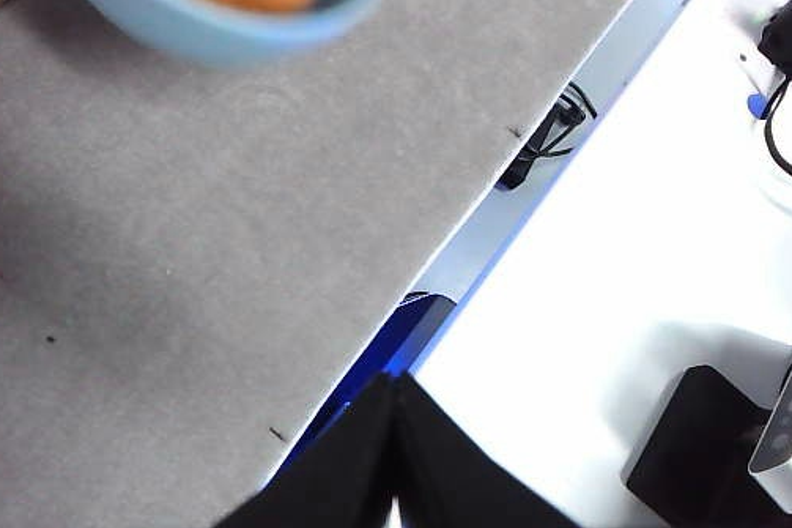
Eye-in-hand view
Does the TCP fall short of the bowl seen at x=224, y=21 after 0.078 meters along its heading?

yes

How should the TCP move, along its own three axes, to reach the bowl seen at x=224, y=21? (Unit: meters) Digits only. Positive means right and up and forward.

-0.058, 0.059, 0.152

